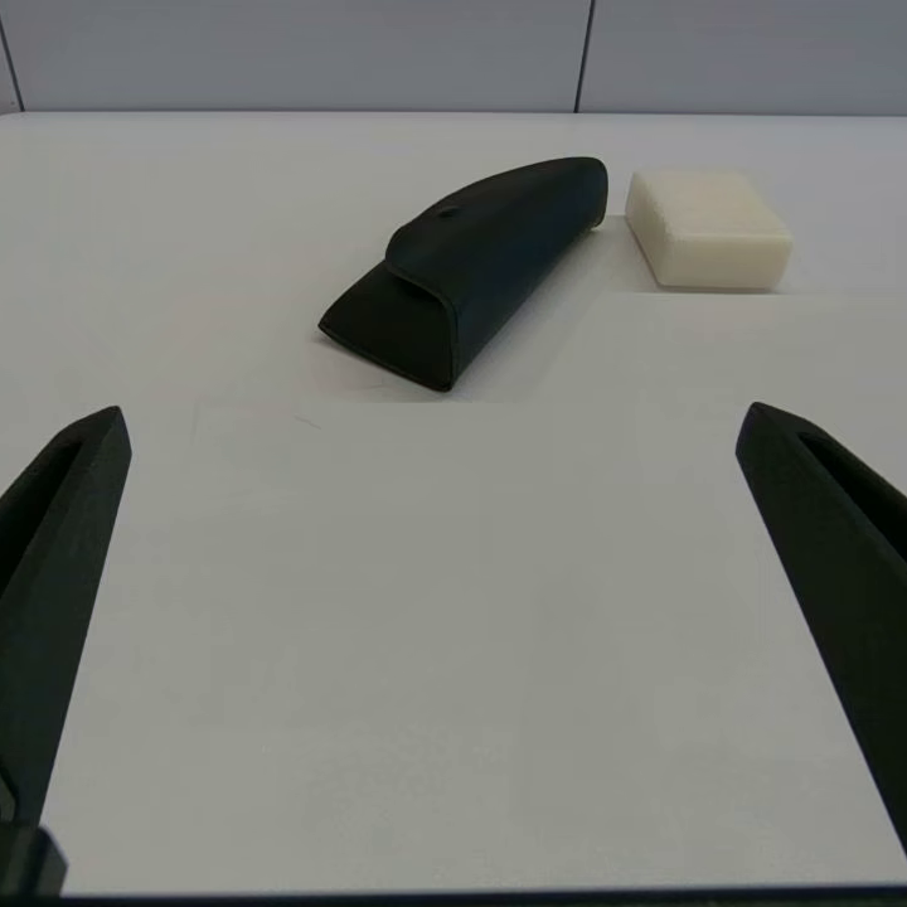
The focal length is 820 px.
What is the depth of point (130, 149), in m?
0.527
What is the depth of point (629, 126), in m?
0.566
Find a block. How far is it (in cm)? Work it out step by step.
Pixel: (707, 229)
Edges: (627, 228), (788, 232)
Size in the image = sqrt((788 - 627)**2 + (232 - 228)**2) = 161 px
Real size ~ 7.8 cm
Depth = focal length * real size / size in the image = 820 * 7.8 / 161 = 39.7 cm
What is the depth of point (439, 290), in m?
0.316
